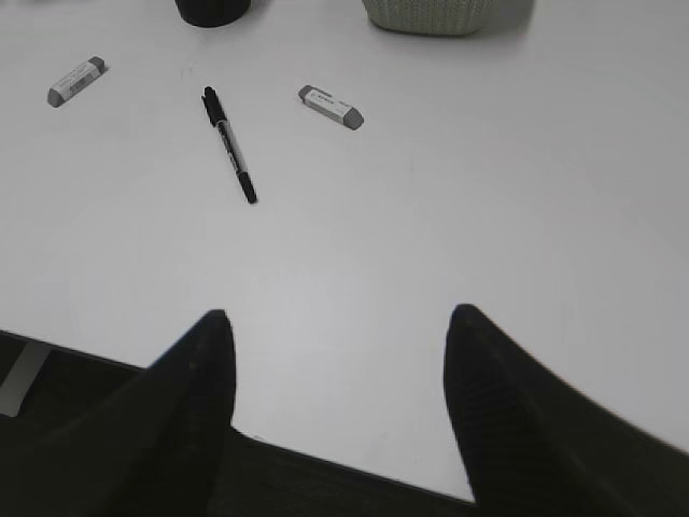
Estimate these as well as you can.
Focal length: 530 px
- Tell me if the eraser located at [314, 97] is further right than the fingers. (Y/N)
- N
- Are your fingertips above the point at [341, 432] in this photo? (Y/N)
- Y
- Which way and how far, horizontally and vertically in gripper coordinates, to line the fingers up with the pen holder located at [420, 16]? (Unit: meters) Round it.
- right: 0.08 meters, up: 0.06 meters
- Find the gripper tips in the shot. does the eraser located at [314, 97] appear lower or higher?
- higher
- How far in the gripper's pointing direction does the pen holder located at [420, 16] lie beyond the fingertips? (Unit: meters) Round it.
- approximately 0.43 meters
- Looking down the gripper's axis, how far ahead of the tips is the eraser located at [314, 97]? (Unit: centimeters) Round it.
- approximately 38 centimeters
